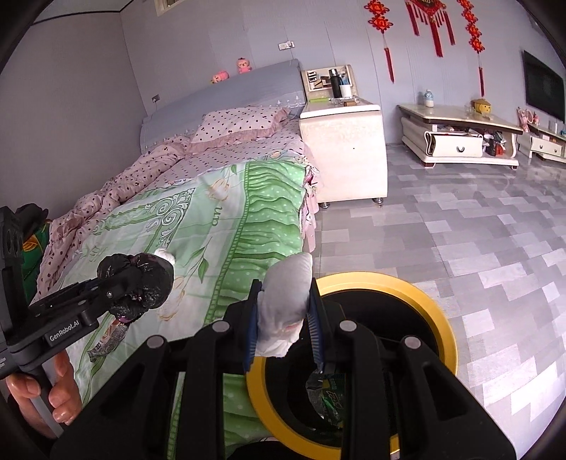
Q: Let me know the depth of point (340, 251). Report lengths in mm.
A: Depth: 1056 millimetres.
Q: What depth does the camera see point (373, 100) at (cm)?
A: 181.5 centimetres.
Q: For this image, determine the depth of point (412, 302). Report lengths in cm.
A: About 26.7 centimetres from the camera.
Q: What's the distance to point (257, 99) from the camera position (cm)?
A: 170.4 centimetres, roughly.
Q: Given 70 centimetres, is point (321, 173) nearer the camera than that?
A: no
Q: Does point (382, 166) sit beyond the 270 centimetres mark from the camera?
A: no
